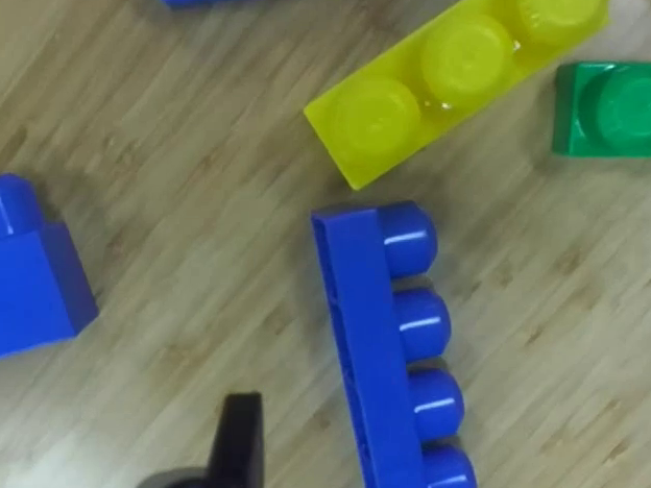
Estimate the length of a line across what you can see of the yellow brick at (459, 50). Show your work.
Real span: about 2.8 cm
Edge pixels: (436, 17), (492, 99)
Span in pixels = sqrt((492 - 436)^2 + (99 - 17)^2) = 99 px
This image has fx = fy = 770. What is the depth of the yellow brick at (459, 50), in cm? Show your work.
Distance from the camera = focal length * real span / span in pixels = 770 * 2.8 / 99 = 21.8 cm
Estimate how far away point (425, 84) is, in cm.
22.7
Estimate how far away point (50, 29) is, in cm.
25.9
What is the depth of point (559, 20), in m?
0.20
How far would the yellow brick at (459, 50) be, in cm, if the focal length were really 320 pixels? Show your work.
Distance from the camera = focal length * real span / span in pixels = 320 * 2.8 / 99 = 9.1 cm
